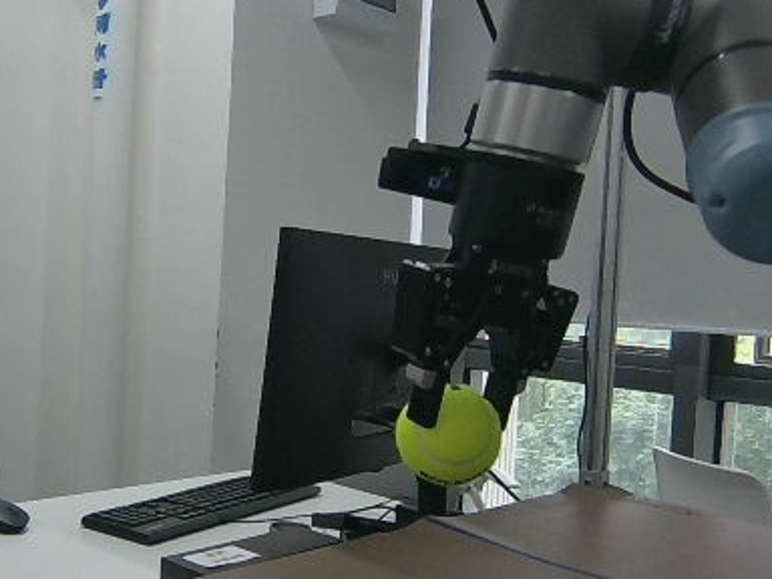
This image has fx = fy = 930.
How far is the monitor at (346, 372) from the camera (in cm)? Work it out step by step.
Real size ~ 31.4 cm
Endpoints: (334, 478), (362, 239)
Apparent size = sqrt((362 - 334)**2 + (478 - 239)**2) = 241 px
Distance from the camera = focal length * real size / apparent size = 930 * 31.4 / 241 = 121.2 cm
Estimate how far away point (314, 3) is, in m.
2.687
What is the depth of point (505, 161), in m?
0.548
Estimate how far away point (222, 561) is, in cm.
104.3
